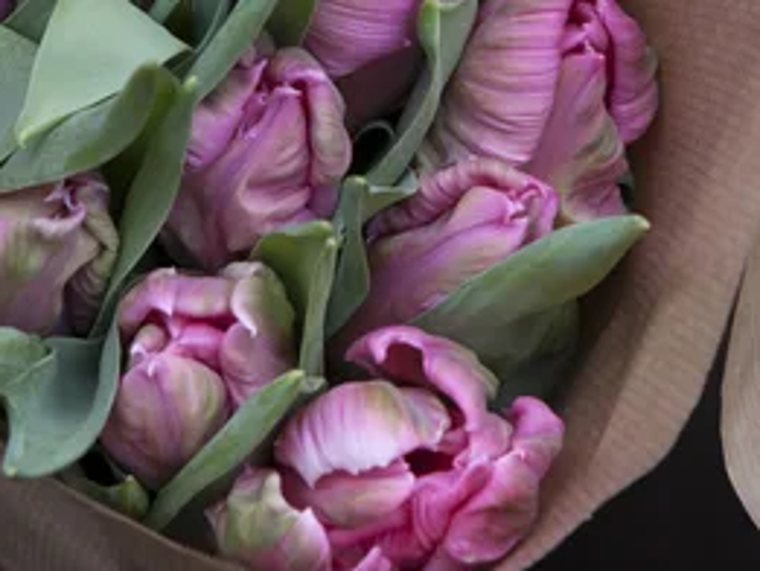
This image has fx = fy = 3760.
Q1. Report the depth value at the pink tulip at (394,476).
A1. 79 cm

